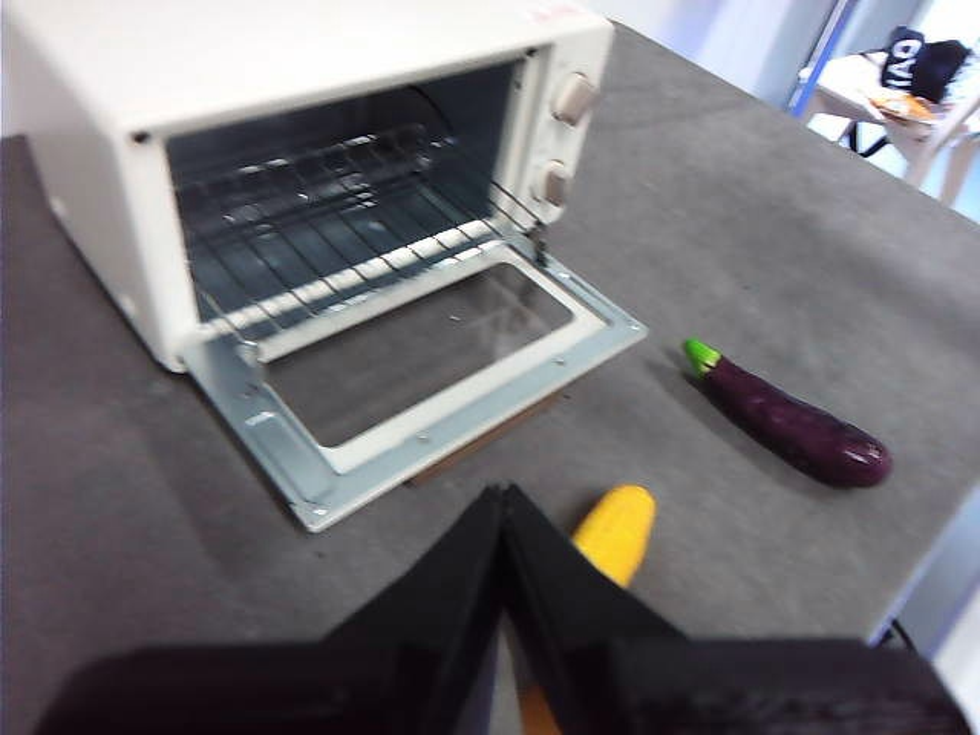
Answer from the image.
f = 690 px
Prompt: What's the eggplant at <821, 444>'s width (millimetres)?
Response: The estimated width of the eggplant at <821, 444> is 41 millimetres.

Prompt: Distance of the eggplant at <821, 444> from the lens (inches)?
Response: The depth of the eggplant at <821, 444> is 19.6 inches.

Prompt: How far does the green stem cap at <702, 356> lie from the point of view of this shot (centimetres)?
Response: The green stem cap at <702, 356> appears at a camera distance of 54.5 centimetres.

